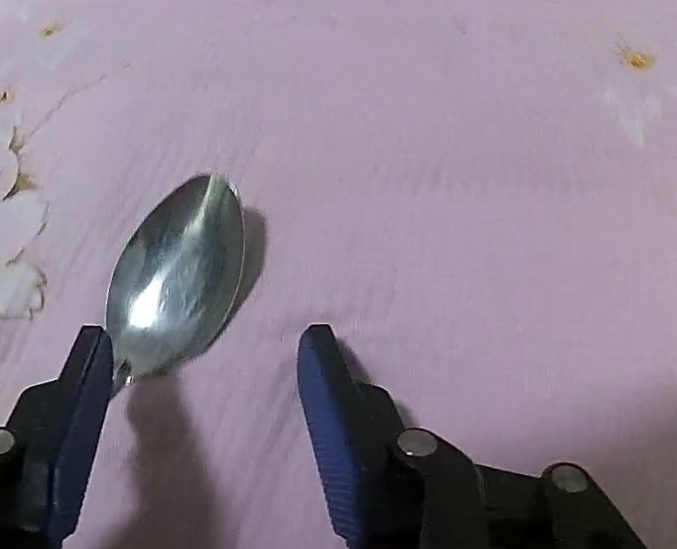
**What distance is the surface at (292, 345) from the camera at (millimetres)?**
Around 130 millimetres.

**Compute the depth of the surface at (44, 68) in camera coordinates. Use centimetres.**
Around 21.1 centimetres.

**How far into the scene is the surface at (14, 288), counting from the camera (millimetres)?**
Around 152 millimetres.

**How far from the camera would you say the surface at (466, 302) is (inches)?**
Around 5.1 inches.

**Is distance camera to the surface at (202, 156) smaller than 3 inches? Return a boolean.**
False

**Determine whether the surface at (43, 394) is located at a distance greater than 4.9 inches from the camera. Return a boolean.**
False

